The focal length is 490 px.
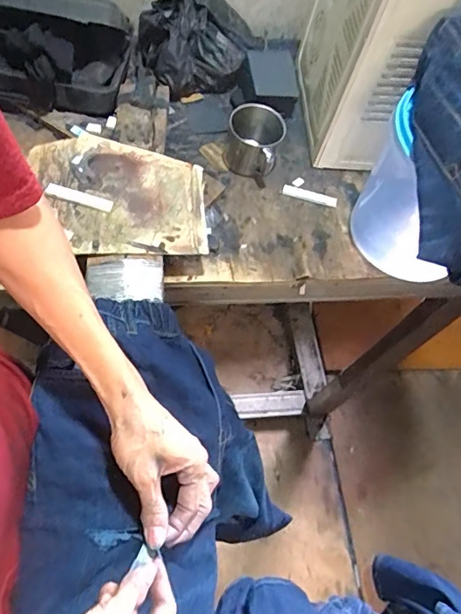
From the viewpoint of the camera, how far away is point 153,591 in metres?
0.407

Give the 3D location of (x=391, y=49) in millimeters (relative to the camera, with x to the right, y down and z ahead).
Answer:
(198, -324, 644)

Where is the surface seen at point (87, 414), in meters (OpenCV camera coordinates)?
(-0.150, 0.113, 0.495)

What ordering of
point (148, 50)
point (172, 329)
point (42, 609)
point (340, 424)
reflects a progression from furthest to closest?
point (340, 424)
point (148, 50)
point (172, 329)
point (42, 609)

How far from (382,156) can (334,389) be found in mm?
646

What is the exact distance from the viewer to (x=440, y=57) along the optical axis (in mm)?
567

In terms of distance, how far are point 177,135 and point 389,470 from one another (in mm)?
1182

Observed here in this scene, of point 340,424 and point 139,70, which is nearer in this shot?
point 139,70

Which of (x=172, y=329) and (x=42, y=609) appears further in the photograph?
(x=172, y=329)

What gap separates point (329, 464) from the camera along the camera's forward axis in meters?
1.425

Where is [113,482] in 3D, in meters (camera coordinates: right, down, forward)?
(-0.117, 0.174, 0.472)

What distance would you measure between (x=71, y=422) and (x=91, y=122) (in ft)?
1.638

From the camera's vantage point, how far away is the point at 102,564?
434 millimetres

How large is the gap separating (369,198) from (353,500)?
3.121ft

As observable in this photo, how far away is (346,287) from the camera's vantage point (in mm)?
750

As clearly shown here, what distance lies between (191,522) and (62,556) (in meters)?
0.126

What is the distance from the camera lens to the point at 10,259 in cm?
39.9

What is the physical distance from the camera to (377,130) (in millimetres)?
761

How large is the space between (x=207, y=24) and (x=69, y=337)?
24.29 inches

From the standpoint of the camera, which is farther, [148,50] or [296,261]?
[148,50]

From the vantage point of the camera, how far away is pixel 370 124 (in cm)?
75.6

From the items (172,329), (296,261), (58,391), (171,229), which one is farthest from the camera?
(296,261)

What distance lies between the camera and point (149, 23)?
777 millimetres
